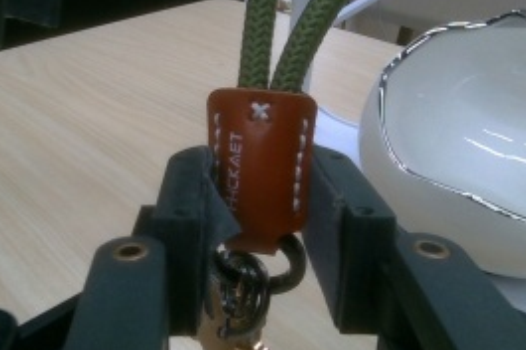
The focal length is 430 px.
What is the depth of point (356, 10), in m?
0.289
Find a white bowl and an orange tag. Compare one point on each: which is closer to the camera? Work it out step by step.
White bowl: pixel (499, 132), depth ≈ 24.3 cm
Orange tag: pixel (261, 120), depth ≈ 8.1 cm
Compare the depths: 8.1 < 24.3
Answer: orange tag
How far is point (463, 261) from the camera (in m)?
0.063
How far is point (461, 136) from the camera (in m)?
0.244
